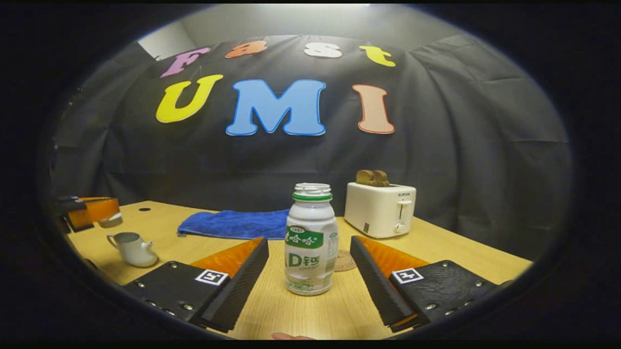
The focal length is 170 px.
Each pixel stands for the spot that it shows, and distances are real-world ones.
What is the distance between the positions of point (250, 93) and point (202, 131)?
0.242 meters

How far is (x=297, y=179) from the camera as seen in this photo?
0.556m

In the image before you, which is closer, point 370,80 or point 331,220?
point 331,220

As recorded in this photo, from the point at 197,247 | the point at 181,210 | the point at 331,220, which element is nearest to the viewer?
the point at 331,220

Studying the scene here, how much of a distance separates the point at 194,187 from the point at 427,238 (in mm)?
809

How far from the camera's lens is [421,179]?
0.609m

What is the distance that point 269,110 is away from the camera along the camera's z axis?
529 mm

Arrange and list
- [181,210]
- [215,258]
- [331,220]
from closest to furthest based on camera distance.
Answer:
[215,258], [331,220], [181,210]

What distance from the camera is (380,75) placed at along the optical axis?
0.572 metres

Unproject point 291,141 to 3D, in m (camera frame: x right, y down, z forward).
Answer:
(-0.061, -0.126, 0.547)

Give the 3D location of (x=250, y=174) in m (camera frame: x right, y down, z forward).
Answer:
(-0.201, -0.002, 0.539)

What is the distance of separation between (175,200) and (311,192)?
0.680 m

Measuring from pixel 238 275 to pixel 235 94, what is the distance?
2.117 feet

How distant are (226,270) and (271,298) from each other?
0.148 meters

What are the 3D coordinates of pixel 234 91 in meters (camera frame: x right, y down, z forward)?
(-0.282, -0.370, 0.506)

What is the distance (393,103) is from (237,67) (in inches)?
27.08

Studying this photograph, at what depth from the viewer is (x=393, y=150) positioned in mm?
596

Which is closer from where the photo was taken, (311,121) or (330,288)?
(330,288)

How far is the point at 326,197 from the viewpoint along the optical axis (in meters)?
0.166

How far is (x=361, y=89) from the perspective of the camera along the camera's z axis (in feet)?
1.862

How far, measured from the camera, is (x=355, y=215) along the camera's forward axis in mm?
459

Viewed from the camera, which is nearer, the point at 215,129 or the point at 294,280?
the point at 294,280

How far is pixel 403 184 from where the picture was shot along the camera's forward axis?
60.6 cm
